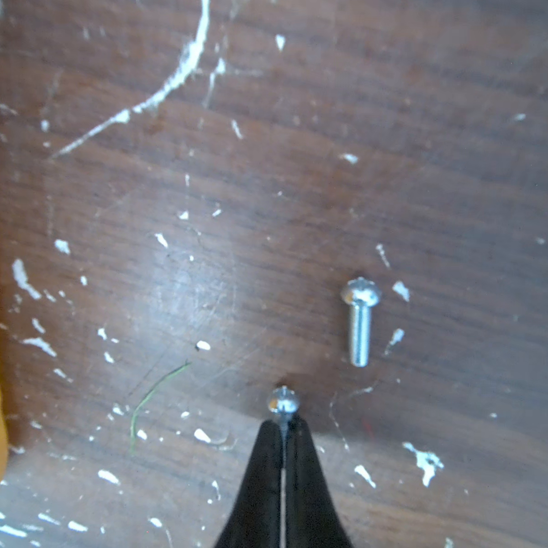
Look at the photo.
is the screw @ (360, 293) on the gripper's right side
Yes
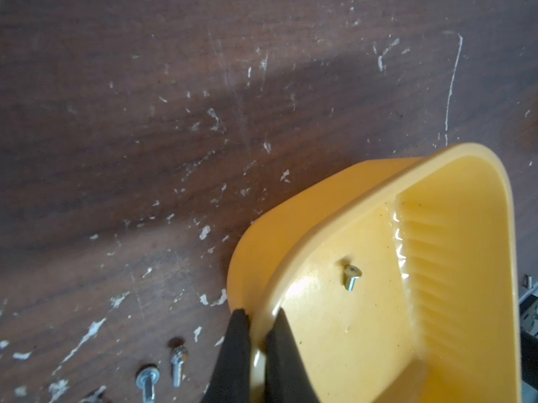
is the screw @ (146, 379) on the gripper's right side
No
